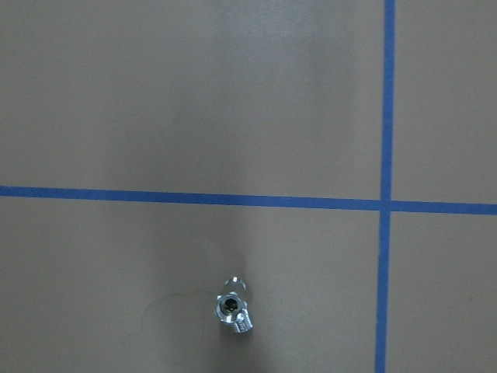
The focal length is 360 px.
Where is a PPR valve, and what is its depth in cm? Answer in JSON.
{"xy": [231, 311], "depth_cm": 29.9}
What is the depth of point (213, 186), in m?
0.345
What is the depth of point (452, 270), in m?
0.339
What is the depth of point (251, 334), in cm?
34.7
